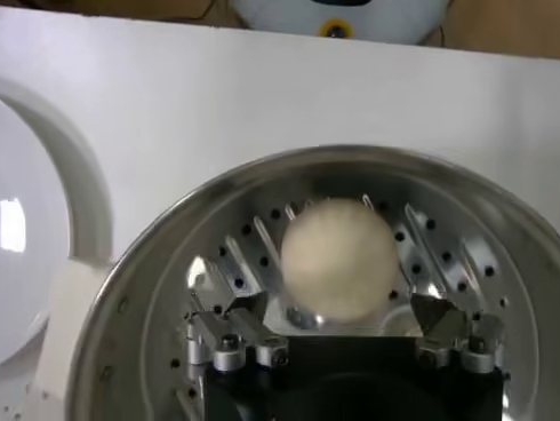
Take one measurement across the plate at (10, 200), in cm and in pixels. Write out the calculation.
True span: about 25.2 cm
Opposite edges: (11, 110), (11, 356)
Span in pixels = 356 - 110 = 246 px
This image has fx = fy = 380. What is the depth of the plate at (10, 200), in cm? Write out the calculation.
Distance = focal length * true span / span in pixels = 380 * 25.2 / 246 = 38.9 cm
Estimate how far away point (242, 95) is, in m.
0.398
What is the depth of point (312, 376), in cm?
14.0
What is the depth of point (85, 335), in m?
0.187
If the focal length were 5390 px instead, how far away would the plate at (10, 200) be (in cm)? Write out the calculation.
Distance = focal length * true span / span in pixels = 5390 * 25.2 / 246 = 552.1 cm
